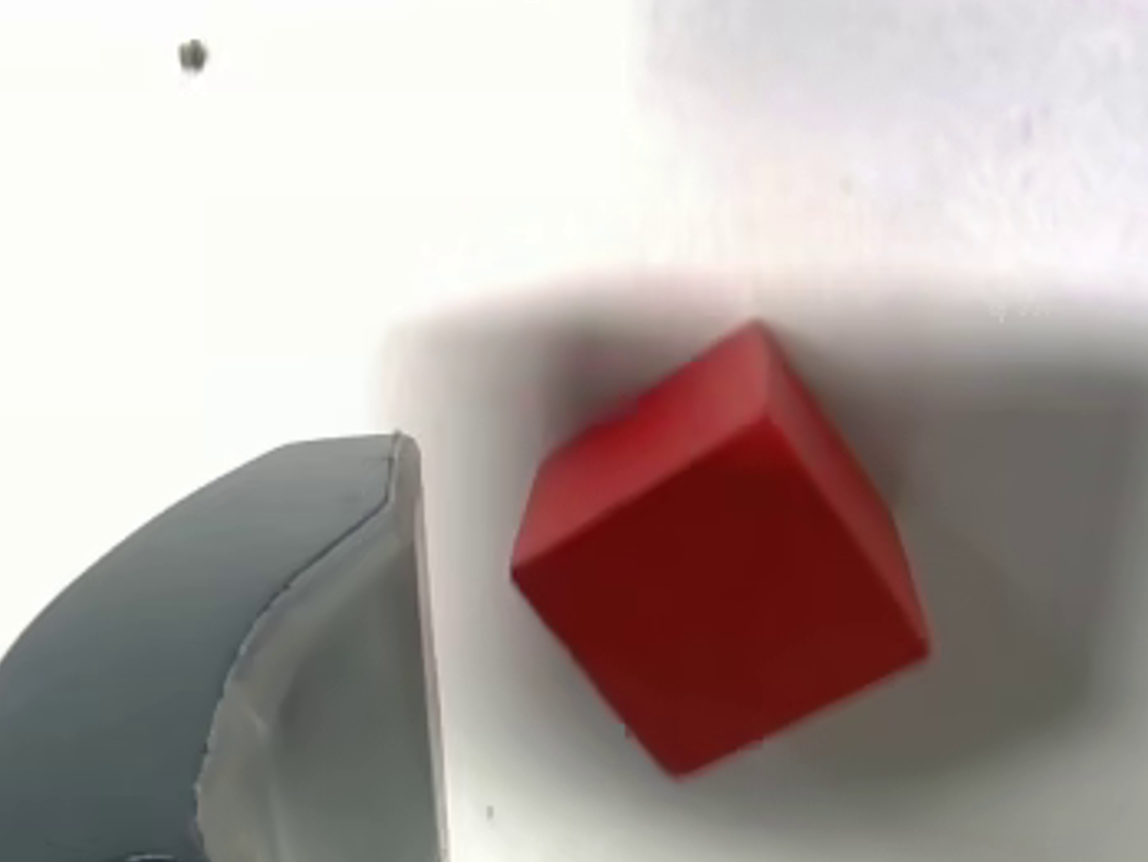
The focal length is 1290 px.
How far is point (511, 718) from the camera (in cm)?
22.7
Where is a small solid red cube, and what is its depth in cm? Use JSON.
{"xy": [712, 551], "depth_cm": 16.0}
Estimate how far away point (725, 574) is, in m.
0.161
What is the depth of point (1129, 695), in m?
0.200
